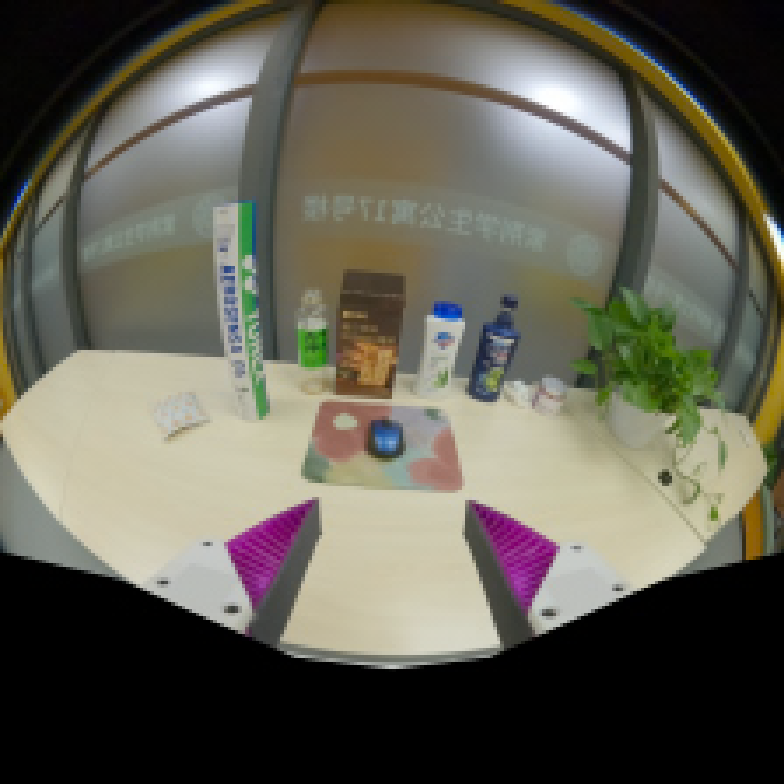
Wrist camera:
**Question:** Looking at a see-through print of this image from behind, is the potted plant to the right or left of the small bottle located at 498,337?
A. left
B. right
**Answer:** A. left

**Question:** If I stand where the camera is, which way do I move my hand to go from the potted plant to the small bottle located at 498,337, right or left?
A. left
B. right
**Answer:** A. left

